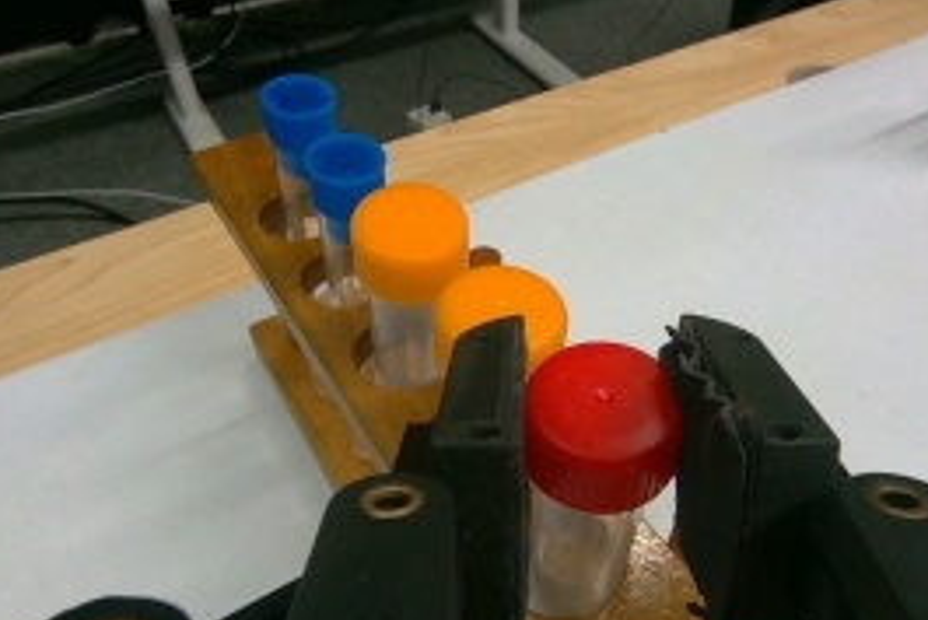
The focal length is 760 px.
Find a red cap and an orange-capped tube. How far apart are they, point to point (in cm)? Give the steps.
Red cap: pixel (604, 418), depth: about 8.9 cm
Orange-capped tube: pixel (411, 215), depth: about 13.3 cm
Difference in the image plane: about 4.3 cm
Depth difference = 13.3 - 8.9 = 4.4 cm
Total distance = sqrt(difference in the image plane^2 + depth difference^2) = sqrt(4.3^2 + 4.4^2) = 6.2 cm
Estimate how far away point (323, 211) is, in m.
0.157
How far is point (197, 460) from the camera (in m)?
0.253
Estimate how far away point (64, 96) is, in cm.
159.0
